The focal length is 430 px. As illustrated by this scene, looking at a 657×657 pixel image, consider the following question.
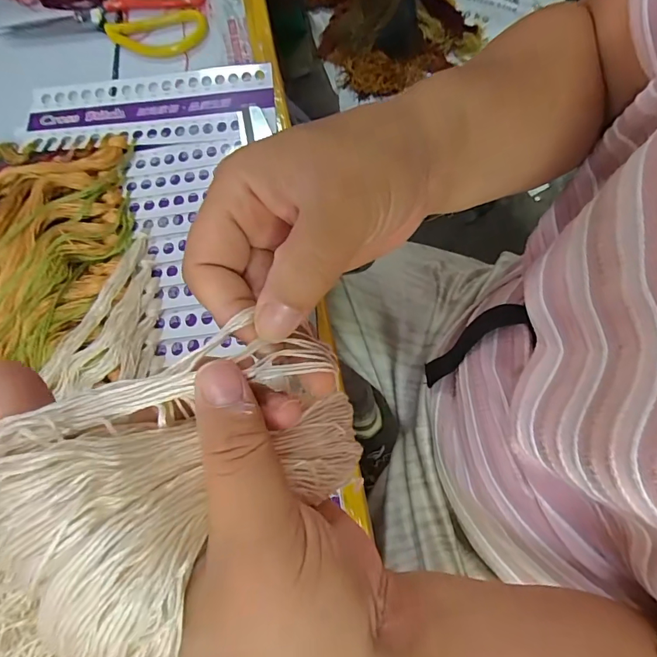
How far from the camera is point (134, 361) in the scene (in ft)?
1.159

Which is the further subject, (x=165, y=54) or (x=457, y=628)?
(x=165, y=54)

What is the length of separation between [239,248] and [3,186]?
1.183ft

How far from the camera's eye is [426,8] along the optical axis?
113.1 cm

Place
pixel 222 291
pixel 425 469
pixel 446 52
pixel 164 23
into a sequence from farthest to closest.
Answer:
pixel 446 52 > pixel 164 23 > pixel 425 469 > pixel 222 291

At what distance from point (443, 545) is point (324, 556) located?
322mm

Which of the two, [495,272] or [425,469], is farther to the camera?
[495,272]

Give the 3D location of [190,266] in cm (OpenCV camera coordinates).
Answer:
(-5.0, -2.3, 15.9)

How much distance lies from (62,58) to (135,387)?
0.502 m

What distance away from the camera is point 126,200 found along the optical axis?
398mm

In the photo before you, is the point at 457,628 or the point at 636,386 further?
the point at 636,386

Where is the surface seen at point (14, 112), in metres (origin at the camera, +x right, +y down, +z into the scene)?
(-0.342, -0.237, 0.480)

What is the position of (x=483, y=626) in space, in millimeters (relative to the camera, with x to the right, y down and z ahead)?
(63, 120, 175)

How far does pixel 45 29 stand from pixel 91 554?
0.562m

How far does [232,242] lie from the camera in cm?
16.1

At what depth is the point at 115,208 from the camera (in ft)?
1.271

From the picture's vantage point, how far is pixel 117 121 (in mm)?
425

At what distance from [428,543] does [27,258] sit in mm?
423

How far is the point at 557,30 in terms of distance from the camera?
24.2cm

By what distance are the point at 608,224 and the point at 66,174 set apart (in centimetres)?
41.9

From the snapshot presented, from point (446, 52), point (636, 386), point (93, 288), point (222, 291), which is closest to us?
point (222, 291)

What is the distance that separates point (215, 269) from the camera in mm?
160

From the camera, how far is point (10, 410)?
0.145 m
